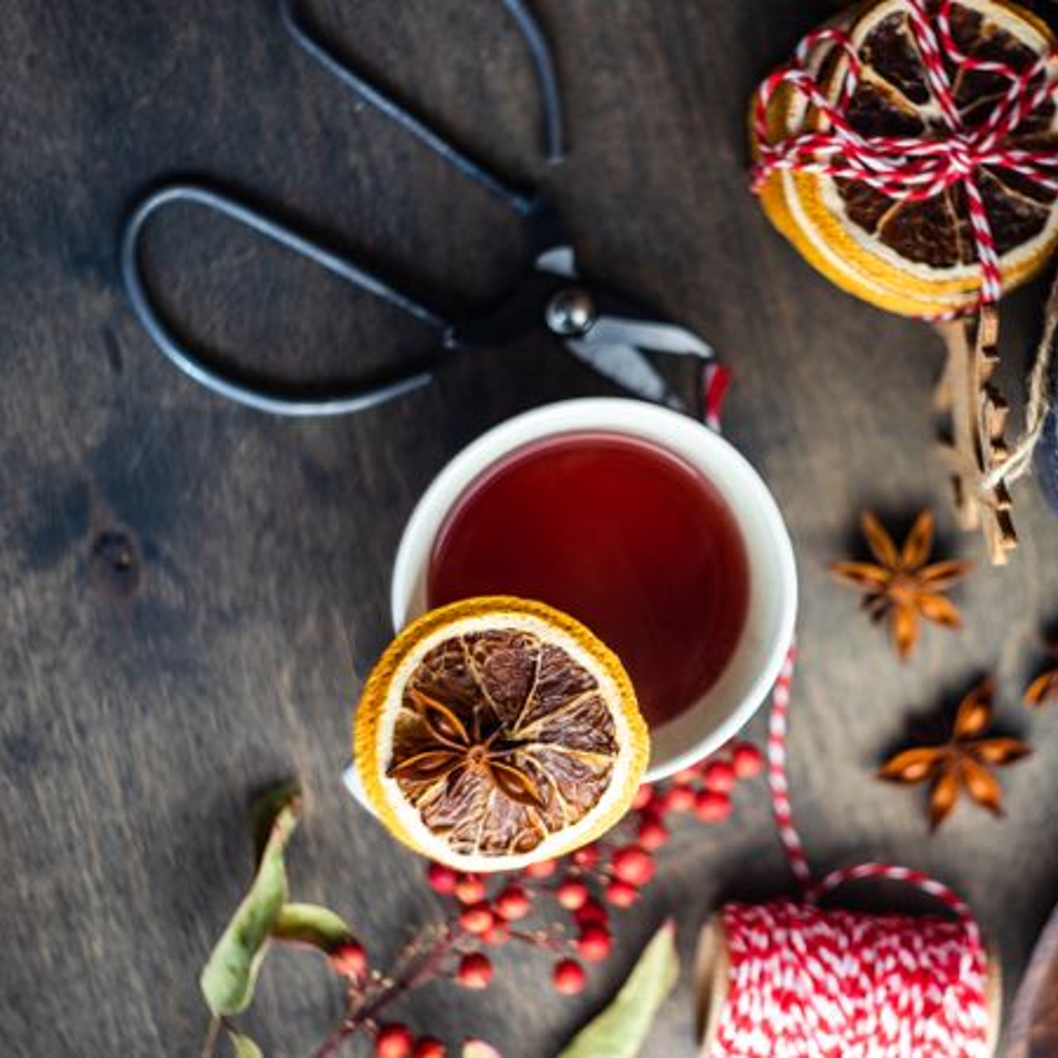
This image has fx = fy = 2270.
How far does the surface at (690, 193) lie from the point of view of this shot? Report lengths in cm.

approximately 49.3 cm

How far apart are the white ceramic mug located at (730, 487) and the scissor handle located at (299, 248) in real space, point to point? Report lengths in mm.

approximately 108 mm

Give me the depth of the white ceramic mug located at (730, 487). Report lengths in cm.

approximately 46.2 cm

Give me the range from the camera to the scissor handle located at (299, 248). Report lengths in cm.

approximately 48.5 cm

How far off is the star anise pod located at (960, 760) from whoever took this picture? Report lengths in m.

approximately 0.492 m

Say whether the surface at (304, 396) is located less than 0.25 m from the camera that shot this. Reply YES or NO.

NO

